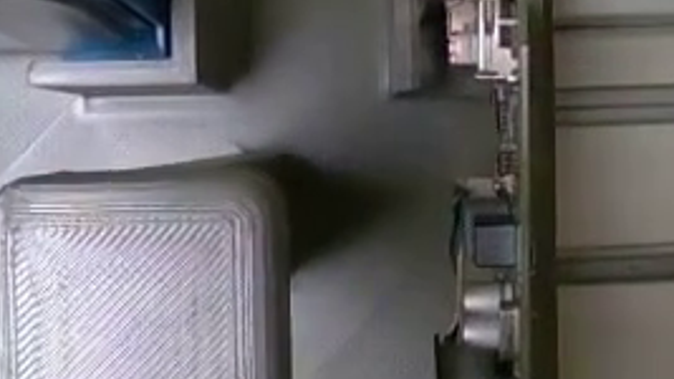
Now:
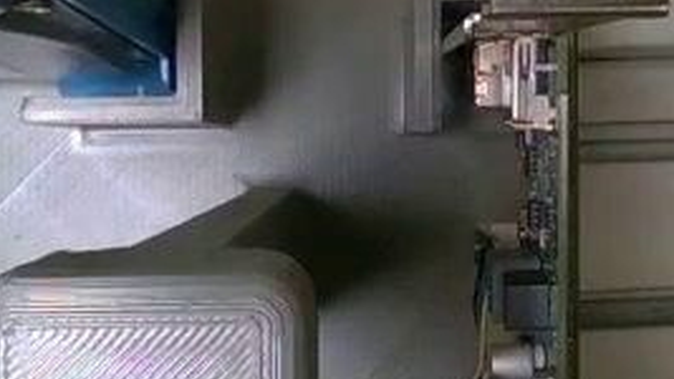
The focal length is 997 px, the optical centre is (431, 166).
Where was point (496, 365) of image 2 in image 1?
[468, 303]
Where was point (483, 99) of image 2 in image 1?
[456, 58]
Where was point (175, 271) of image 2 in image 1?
[160, 178]
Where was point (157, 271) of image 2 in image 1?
[145, 178]
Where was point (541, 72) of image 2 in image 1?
[504, 26]
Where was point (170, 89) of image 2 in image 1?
[166, 54]
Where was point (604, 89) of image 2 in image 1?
[579, 55]
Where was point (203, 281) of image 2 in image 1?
[183, 186]
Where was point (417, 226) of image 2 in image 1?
[402, 186]
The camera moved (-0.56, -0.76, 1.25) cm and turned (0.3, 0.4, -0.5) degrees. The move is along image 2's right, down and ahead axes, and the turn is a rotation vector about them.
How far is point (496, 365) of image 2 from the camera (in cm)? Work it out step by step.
In image 1: (468, 303)
Lens distortion: small
With the camera's turn undone = (468, 303) rotated by (-0.3, -0.4, 0.5) degrees = (460, 309)
Shift in y = 309 − 365 = -56 px
Pixels from centre = 309 − 166 = 143 px
Depth = (focal length × move down − pixels from centre × move ahead) / shift = (997 × (-0.76) − 143 × 1.25) / (-56) = (-757.72 − 178.75) / (-56) = -936.47 / (-56) = 16.7 cm
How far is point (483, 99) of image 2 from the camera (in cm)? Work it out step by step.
In image 1: (456, 58)
Lens distortion: small
With the camera's turn undone = (456, 58) rotated by (-0.3, -0.4, 0.5) degrees = (450, 63)
Shift in y = 63 − 99 = -36 px
Pixels from centre = 63 − 166 = -103 px
Depth = (focal length × move down − pixels from centre × move ahead) / shift = (997 × (-0.76) − (-103) × 1.25) / (-36) = (-757.72 − (-128.75)) / (-36) = -628.97 / (-36) = 17.5 cm
